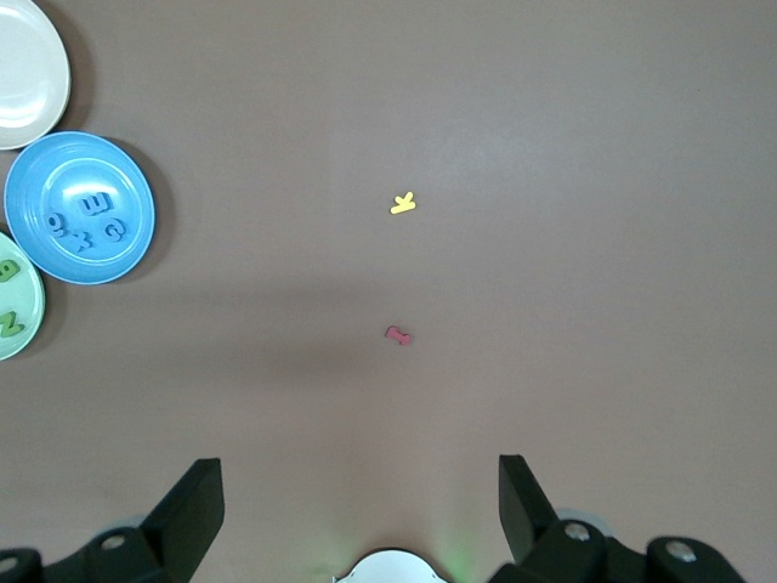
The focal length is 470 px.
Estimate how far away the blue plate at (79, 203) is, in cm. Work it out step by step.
True size ≈ 19.6 cm
Opposite edges: (44, 138), (114, 278)
Size in the image = sqrt((114 - 44)^2 + (278 - 138)^2) = 157 px
Distance from the camera = focal length * true size / size in the image = 470 * 19.6 / 157 = 58.7 cm
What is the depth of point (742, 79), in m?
0.59
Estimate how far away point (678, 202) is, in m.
0.62
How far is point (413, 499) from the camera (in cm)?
71.0
